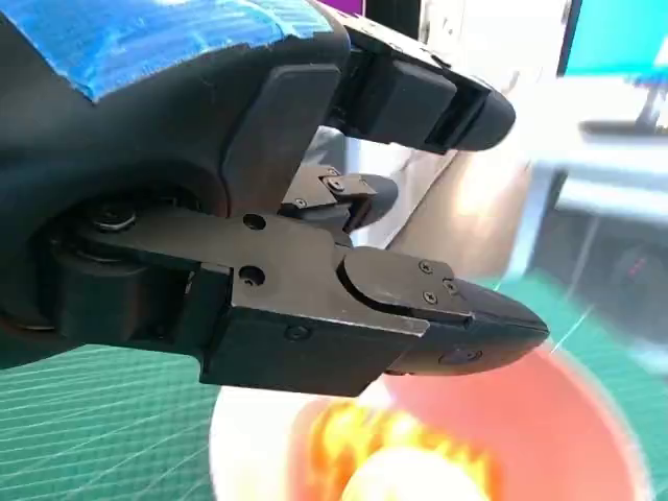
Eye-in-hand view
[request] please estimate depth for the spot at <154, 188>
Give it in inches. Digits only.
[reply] 2.5
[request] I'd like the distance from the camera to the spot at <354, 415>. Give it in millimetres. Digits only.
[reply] 253
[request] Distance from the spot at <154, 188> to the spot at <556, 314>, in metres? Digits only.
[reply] 0.455
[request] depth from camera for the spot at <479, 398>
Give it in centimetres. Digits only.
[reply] 27.0
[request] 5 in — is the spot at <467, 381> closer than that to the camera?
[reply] No
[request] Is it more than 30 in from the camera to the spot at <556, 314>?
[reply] No
